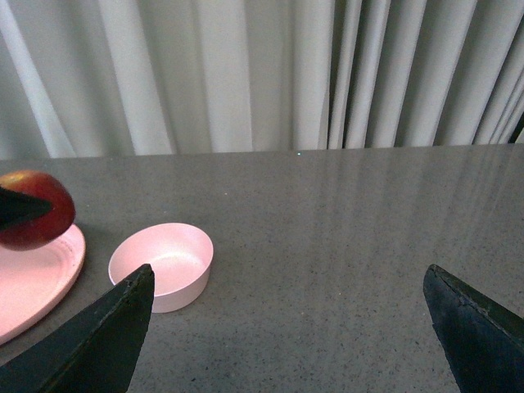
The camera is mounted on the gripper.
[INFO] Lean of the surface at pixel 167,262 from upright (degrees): 89 degrees
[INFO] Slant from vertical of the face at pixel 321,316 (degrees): 90 degrees
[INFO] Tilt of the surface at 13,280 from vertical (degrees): 90 degrees
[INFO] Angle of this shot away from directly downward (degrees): 58 degrees
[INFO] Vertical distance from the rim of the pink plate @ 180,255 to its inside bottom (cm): 4 centimeters
